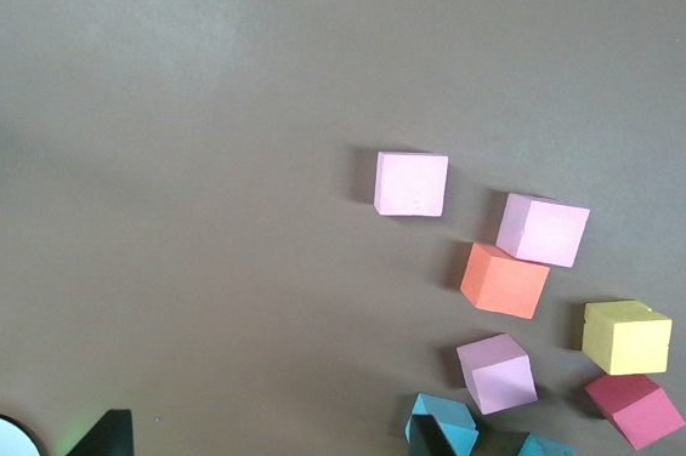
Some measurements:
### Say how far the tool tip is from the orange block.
40 centimetres

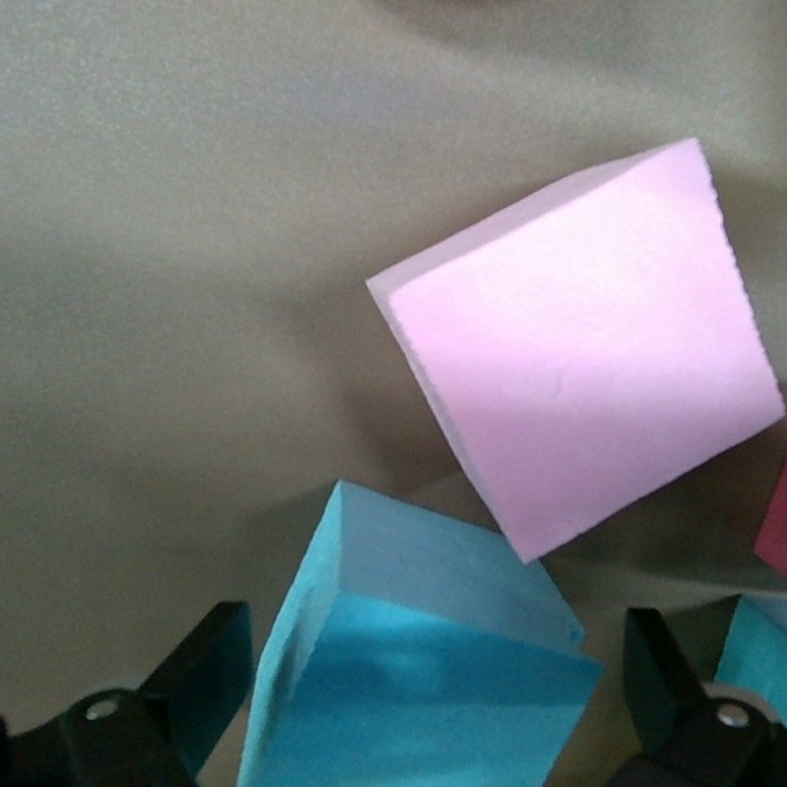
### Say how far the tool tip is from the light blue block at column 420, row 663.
4 centimetres

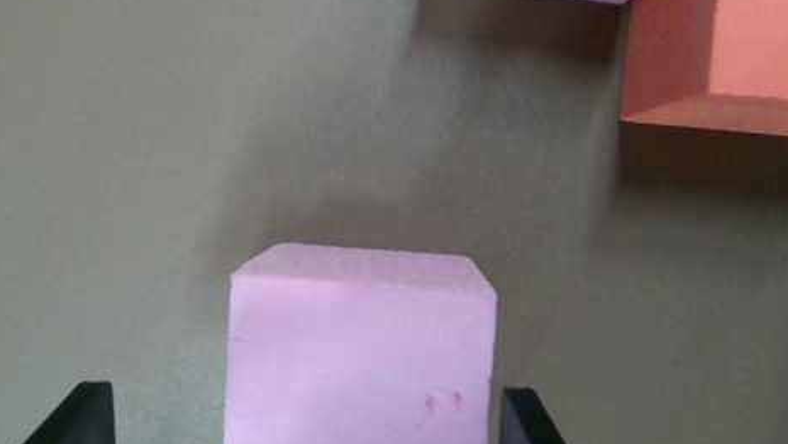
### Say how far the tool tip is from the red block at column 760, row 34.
14 centimetres

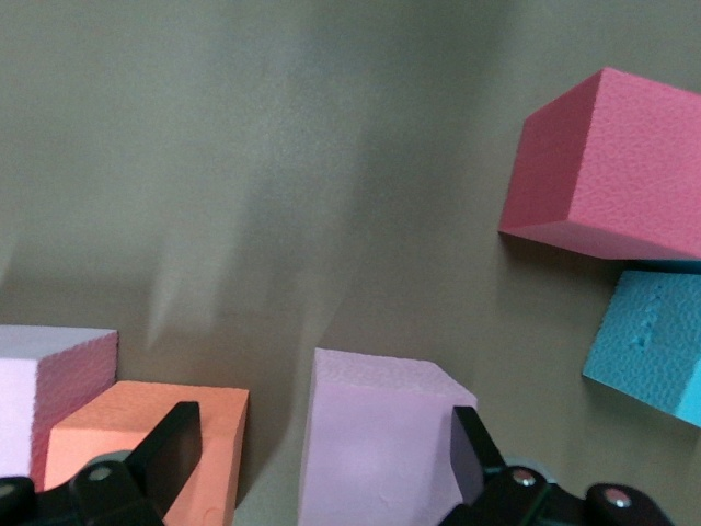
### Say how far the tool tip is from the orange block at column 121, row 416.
8 centimetres

